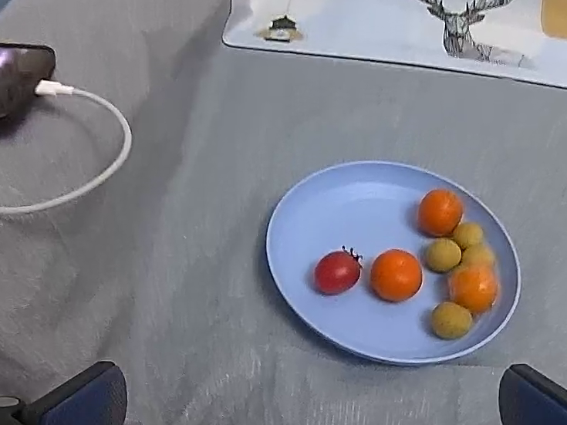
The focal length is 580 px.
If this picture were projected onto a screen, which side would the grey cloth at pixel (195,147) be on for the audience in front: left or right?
left
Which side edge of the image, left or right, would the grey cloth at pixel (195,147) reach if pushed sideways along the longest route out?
right
